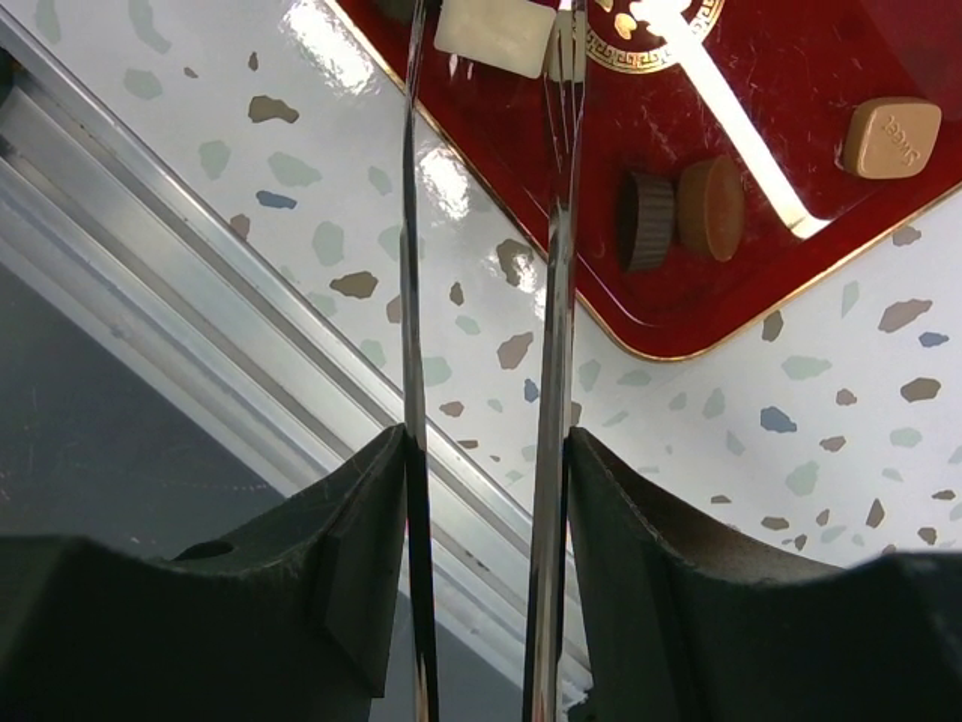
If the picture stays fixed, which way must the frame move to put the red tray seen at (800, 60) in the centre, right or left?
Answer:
right
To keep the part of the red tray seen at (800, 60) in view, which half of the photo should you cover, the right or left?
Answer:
left
